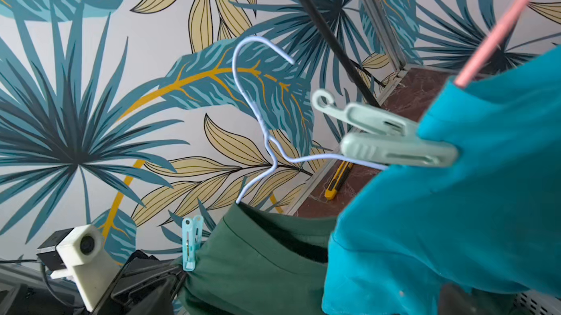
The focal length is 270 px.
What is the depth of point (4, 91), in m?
0.469
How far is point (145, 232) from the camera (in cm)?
67.6
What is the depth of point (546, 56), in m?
0.113
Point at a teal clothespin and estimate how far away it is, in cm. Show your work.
Pixel: (192, 225)
Edge pixels: (192, 217), (192, 269)
Apparent size = 269 − 217 = 52 px
Actual size ≈ 5.5 cm
Distance from the camera = focal length × actual size ÷ apparent size = 270 × 5.5 ÷ 52 = 28.6 cm
